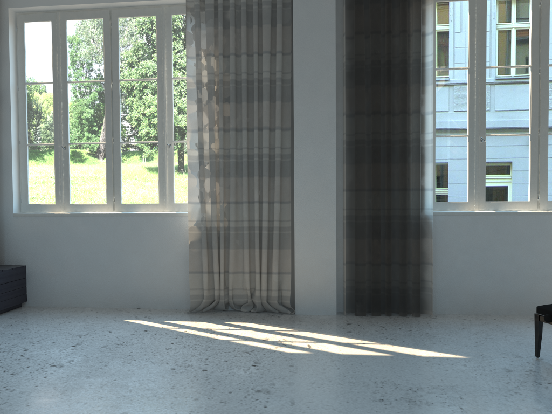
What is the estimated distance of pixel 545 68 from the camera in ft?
13.9

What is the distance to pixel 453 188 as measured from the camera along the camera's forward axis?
435 cm

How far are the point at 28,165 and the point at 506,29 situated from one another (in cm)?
471

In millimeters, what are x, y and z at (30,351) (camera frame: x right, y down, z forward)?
(-1709, 961, 3326)

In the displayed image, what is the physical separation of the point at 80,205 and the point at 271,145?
2008 millimetres

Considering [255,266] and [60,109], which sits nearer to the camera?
[255,266]

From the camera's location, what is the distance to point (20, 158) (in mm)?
4813

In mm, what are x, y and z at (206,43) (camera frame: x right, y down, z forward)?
(-645, -1563, 4417)

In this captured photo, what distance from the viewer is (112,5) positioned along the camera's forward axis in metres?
4.59

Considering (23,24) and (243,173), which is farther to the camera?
(23,24)

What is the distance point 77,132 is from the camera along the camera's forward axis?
4.72 meters

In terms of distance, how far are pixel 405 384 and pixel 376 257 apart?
163cm

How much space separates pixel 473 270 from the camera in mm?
4257

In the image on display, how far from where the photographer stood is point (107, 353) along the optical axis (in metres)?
3.27

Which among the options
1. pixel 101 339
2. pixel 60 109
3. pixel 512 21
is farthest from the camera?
pixel 60 109

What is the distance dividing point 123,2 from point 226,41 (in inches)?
42.9

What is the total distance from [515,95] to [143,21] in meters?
3.53

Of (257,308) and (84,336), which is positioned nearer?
(84,336)

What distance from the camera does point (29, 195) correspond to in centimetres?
480

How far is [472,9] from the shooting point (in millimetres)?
4281

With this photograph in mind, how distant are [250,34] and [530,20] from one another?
250cm

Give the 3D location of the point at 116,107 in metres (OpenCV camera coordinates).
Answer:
(-1.56, -1.04, 4.67)

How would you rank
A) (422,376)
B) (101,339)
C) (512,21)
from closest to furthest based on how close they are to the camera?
(422,376) < (101,339) < (512,21)
